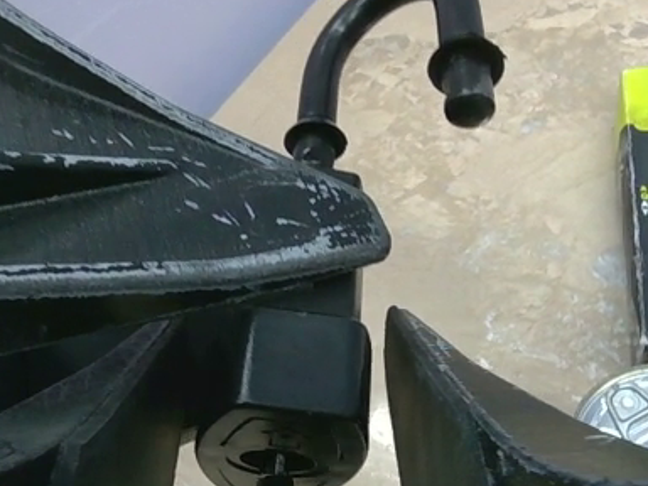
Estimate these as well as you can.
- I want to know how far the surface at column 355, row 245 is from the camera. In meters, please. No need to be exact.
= 0.10
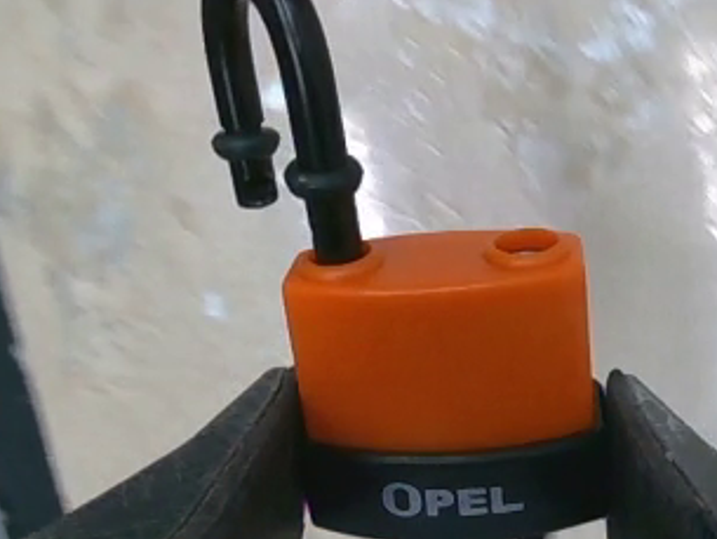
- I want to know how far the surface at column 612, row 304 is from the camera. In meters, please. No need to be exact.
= 0.27
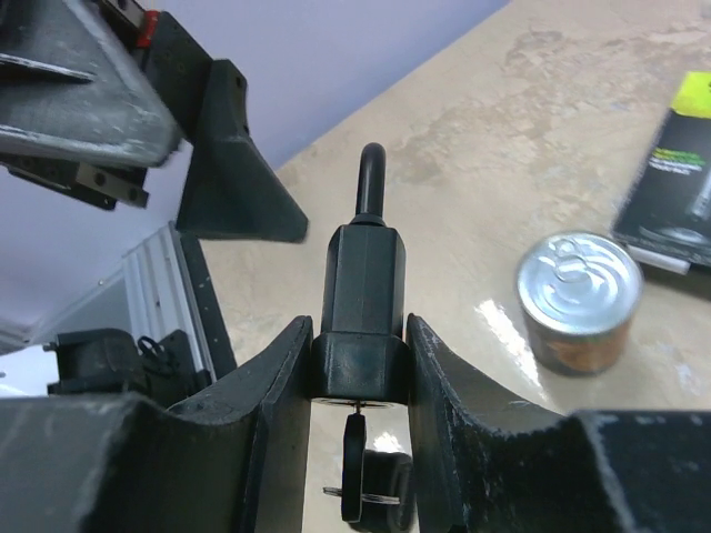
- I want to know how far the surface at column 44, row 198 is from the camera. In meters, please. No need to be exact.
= 0.55
